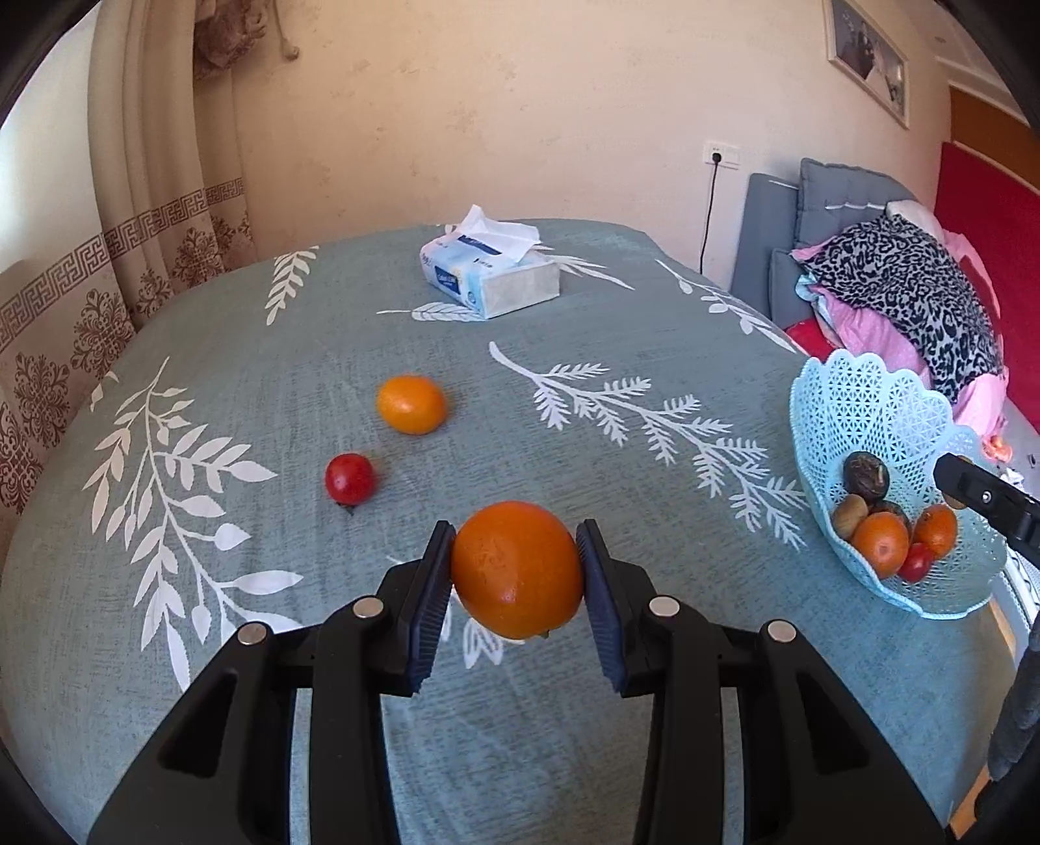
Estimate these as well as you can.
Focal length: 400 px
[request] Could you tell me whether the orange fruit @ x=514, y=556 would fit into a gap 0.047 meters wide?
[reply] yes
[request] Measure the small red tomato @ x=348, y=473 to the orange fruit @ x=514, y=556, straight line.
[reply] about 0.133 meters
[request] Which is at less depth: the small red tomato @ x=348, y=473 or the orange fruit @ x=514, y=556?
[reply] the orange fruit
